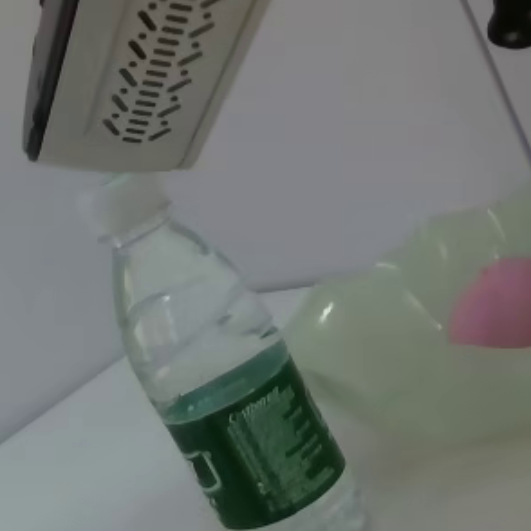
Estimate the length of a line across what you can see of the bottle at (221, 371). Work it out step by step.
Physical span ~ 5.7 cm
Opposite edges: (156, 408), (281, 338)
Span in pixels = sqrt((281 - 156)**2 + (408 - 338)**2) = 143 px
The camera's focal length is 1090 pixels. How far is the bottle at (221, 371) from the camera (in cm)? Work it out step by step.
Depth = focal length * physical span / span in pixels = 1090 * 5.7 / 143 = 43.4 cm
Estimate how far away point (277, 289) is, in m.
0.897
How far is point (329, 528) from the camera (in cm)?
44.4
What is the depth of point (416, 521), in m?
0.446
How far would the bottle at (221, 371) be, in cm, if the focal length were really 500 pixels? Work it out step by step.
Depth = focal length * physical span / span in pixels = 500 * 5.7 / 143 = 19.9 cm
